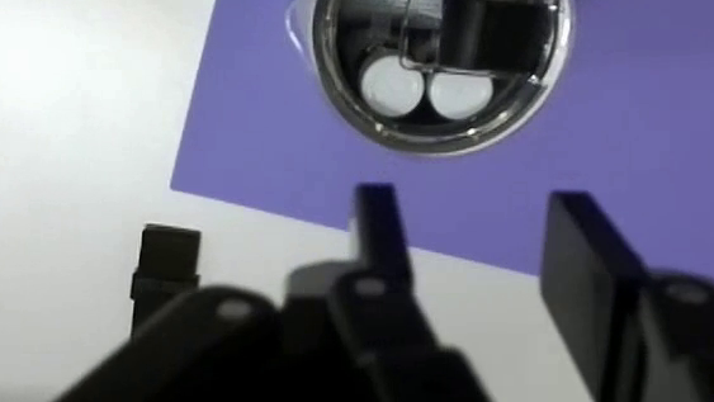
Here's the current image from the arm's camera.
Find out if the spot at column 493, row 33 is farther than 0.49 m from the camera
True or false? False.
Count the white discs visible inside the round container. There are two white discs.
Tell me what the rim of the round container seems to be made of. Clear plastic or glass
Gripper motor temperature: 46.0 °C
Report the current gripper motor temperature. 46.0 °C
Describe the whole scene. A round, clear-rimmed container holding white discs and dark parts sits on a purple sheet, which lies on a white surface. Blurry black gripper fingers reach in from the bottom of the view, and a small black object is at the lower left.
